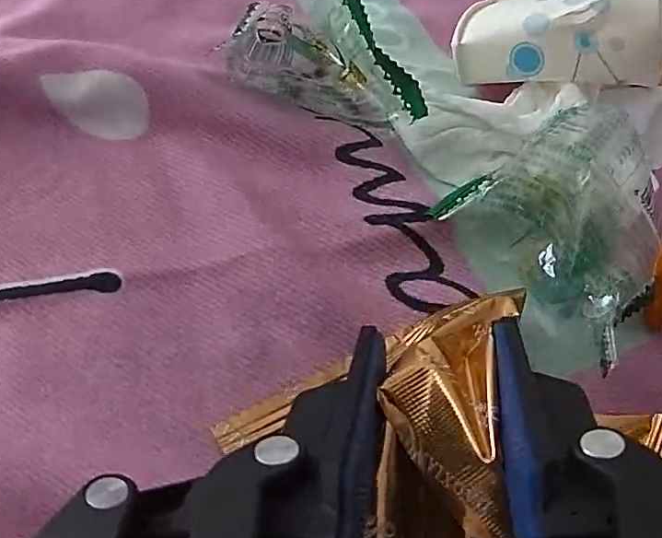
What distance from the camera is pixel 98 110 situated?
162 mm

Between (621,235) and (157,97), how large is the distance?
14.6 cm

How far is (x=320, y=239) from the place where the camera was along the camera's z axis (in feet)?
0.503

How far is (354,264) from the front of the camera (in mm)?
150

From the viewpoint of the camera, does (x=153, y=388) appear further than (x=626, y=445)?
Yes

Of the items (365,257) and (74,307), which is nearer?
(74,307)

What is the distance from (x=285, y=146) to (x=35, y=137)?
79mm

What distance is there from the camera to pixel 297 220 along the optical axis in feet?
0.510

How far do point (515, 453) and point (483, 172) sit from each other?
10.8 centimetres

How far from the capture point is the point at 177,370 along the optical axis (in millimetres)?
125

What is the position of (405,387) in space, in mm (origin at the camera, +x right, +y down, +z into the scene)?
(13, 22, 104)

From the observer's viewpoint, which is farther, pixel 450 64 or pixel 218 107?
pixel 450 64

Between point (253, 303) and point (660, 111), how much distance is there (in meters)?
0.157

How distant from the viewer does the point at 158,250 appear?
0.467 feet

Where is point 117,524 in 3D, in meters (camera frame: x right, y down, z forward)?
(-0.031, 0.035, 0.069)

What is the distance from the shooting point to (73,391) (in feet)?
0.384

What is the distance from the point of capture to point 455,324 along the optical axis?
0.369 feet
